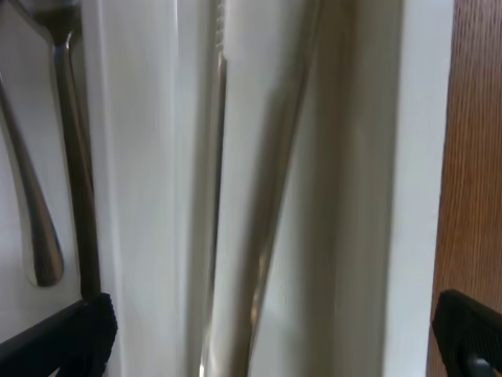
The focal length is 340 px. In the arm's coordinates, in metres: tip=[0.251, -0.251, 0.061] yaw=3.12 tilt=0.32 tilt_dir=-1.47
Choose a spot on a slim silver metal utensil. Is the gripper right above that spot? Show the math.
Slim silver metal utensil: pixel (47, 256)
Spot straight below the gripper: (280, 241)
Error right in the picture ~ -0.114 m
Error up in the picture ~ -0.010 m
Picture right, in the arm's axes = (cos(yaw), sin(yaw)) = (cos(3.12), sin(3.12)) = (-1.000, 0.022)
Picture up, in the arm's axes = (-sin(yaw), cos(yaw)) = (-0.022, -1.000)
Move = error right * picture right + error up * picture up = -0.114 * (-1.000, 0.022) + (-0.010) * (-0.022, -1.000) = (0.114, 0.007) m
Target = tip + move = (0.251, -0.251) + (0.114, 0.007) = (0.365, -0.244) m
Length of the move = sqrt(0.114**2 + 0.007**2) = 0.114 m
Lined up (within 0.02 m)? 0.114 >= 0.02, so no
